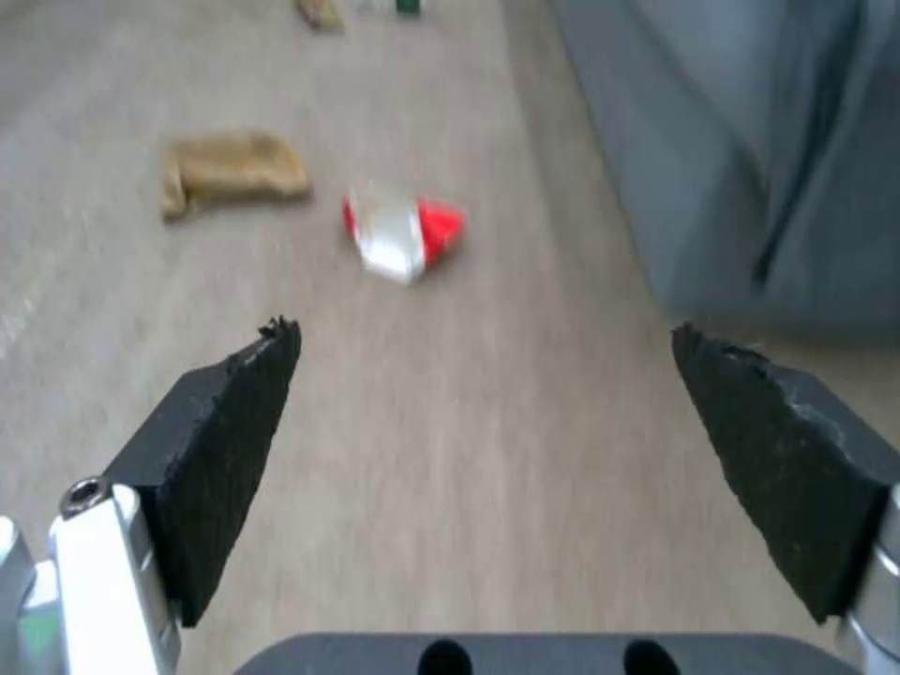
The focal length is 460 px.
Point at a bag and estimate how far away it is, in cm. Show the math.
Pixel: (230, 169)
Edge pixels: (162, 181), (298, 157)
Apparent size = √((298 - 162)² + (181 - 157)²) = 138 px
Real size ≈ 16.3 cm
Depth = focal length · real size / apparent size = 460 · 16.3 / 138 = 54.3 cm
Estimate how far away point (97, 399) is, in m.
0.423
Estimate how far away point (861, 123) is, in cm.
34.0
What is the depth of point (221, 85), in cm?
77.1
